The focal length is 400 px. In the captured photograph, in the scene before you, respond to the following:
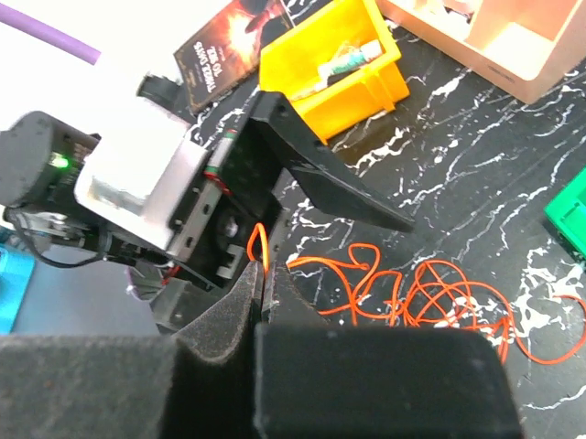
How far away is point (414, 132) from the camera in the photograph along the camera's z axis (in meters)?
0.44

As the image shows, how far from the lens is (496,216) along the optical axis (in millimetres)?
369

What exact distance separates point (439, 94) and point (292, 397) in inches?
18.10

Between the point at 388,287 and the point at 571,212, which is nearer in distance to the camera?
the point at 571,212

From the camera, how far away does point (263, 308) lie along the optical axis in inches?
3.83

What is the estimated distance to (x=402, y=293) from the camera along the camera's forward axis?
0.39 metres

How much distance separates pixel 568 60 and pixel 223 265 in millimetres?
356

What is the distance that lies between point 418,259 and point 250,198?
22.5 cm

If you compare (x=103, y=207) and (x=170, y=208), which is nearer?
(x=103, y=207)

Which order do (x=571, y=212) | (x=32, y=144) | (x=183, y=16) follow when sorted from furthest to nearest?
(x=183, y=16) → (x=571, y=212) → (x=32, y=144)

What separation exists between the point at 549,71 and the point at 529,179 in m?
0.10

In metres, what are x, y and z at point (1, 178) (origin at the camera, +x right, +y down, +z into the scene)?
(-0.157, -0.022, 0.210)

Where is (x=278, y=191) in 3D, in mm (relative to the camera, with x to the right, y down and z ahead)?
(-18, -36, 512)

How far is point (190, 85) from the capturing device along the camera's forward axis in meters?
0.66

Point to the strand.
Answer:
[257, 240]

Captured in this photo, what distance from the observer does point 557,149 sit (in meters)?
0.36

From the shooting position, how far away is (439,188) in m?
0.40

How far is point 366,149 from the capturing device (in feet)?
1.51
